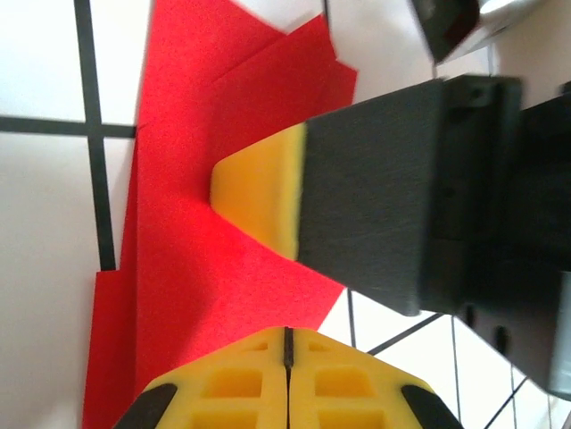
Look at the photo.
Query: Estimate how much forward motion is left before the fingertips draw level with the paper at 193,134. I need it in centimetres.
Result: 4.5 centimetres
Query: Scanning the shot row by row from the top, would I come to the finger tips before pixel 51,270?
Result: no
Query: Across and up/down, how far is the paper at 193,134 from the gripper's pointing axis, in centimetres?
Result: left 3.1 centimetres / up 4.5 centimetres
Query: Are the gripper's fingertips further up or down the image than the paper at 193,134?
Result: down
